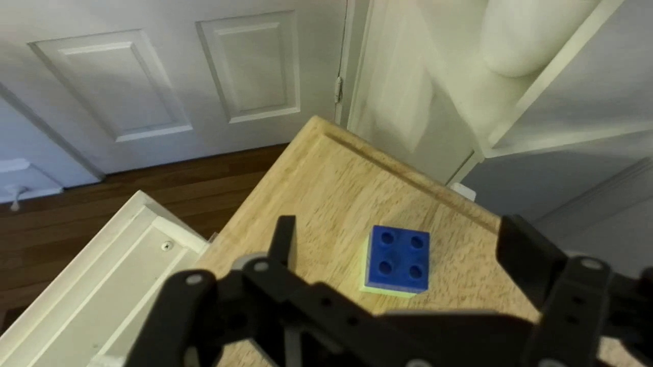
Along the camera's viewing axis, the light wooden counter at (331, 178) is 25.0 cm out.
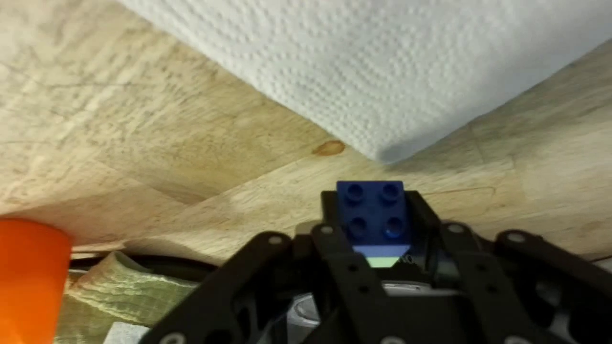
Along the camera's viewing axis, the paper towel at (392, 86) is 13.9 cm out.
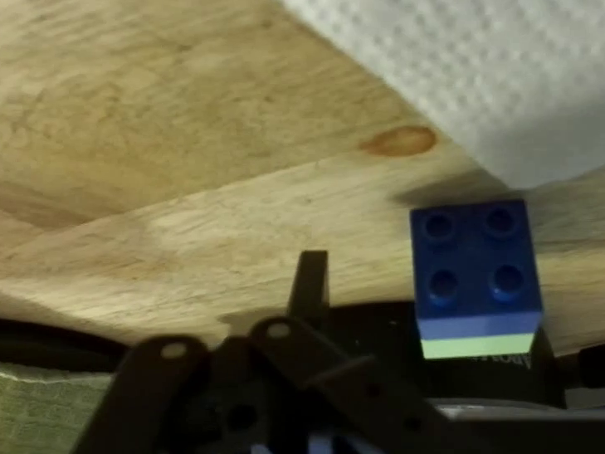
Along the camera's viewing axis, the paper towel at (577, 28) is 9.2 cm out.
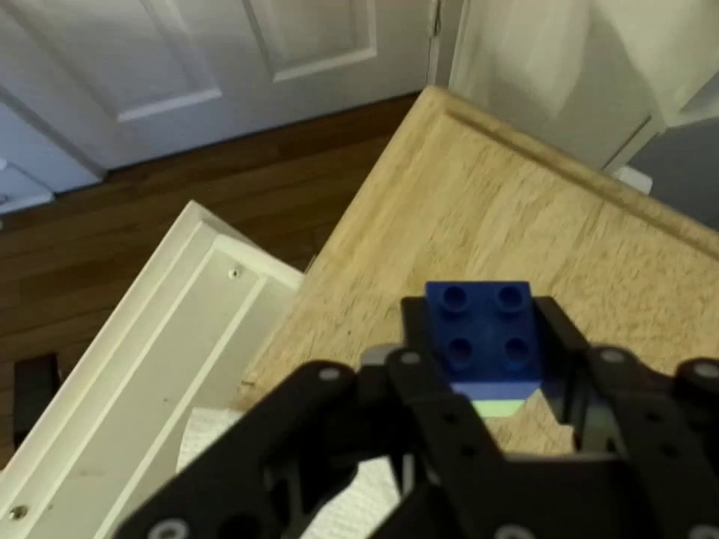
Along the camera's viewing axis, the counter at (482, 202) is 27.2 cm out.
